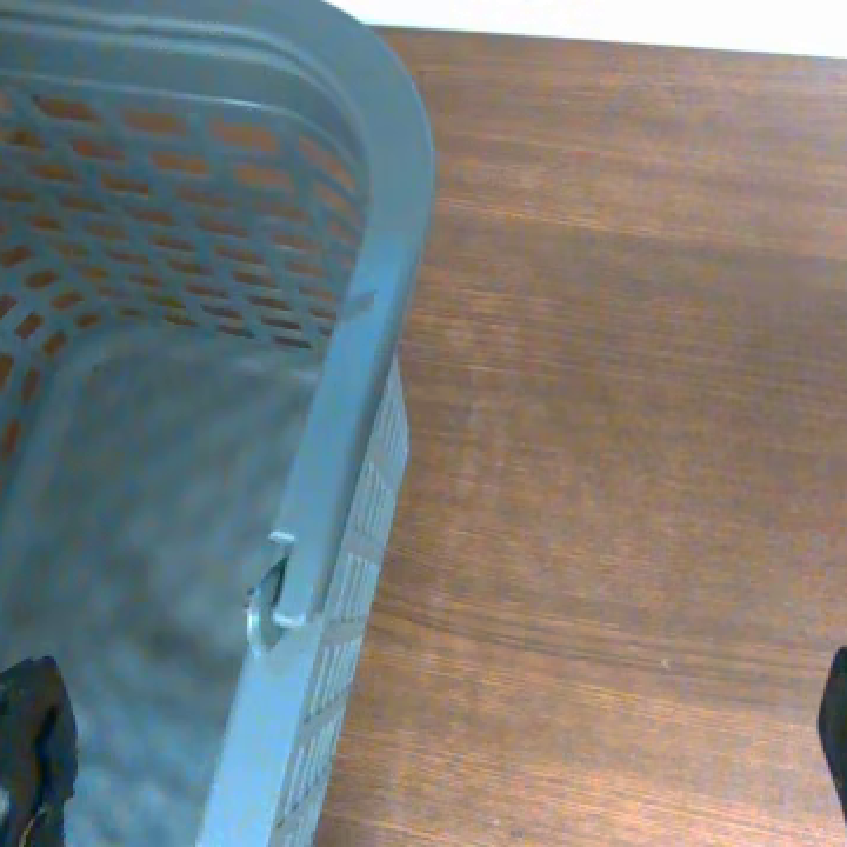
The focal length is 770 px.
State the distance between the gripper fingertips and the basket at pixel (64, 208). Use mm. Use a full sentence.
Measured at the fingertips, my distance to the basket is 338 millimeters.
